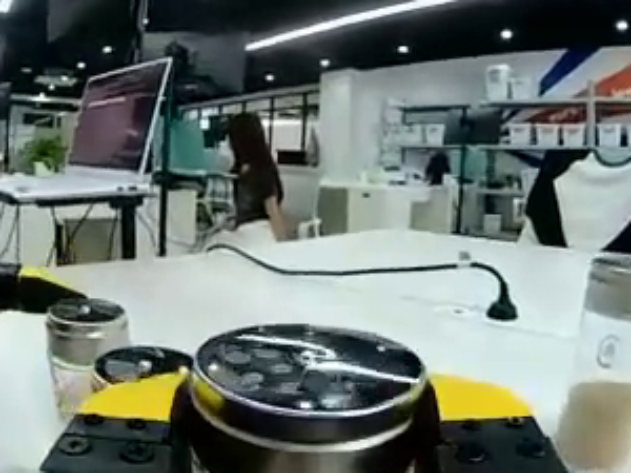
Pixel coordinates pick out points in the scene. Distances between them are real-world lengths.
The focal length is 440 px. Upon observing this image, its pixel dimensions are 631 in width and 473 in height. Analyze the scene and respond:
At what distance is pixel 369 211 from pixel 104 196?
2.910 metres

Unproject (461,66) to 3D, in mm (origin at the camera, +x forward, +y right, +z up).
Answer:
(5166, 1890, 2131)

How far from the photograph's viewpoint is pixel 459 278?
0.678 meters

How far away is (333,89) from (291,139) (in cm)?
88.3

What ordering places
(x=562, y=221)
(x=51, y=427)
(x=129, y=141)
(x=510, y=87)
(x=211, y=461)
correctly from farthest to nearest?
1. (x=510, y=87)
2. (x=562, y=221)
3. (x=129, y=141)
4. (x=51, y=427)
5. (x=211, y=461)

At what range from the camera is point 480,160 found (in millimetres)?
3950

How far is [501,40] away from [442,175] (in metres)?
1.882

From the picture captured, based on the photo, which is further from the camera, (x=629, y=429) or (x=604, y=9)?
(x=604, y=9)

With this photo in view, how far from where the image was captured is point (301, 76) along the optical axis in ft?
19.003

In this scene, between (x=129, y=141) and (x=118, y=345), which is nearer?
(x=118, y=345)

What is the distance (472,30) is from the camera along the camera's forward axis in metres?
4.961

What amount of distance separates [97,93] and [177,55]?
1.129 metres

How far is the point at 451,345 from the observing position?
411mm

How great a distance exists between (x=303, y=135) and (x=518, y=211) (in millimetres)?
2951

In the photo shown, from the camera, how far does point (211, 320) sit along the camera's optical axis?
0.462m

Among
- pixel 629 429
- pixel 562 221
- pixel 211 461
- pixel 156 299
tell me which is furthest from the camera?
pixel 562 221

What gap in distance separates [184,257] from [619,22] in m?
5.282

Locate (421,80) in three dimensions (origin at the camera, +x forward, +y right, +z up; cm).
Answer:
(538.8, 138.9, 198.6)

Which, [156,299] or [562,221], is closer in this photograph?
[156,299]

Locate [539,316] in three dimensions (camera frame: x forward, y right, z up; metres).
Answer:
(0.479, 0.266, -0.102)

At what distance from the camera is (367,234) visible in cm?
114.2

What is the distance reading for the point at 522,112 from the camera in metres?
4.723

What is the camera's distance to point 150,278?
0.596 m
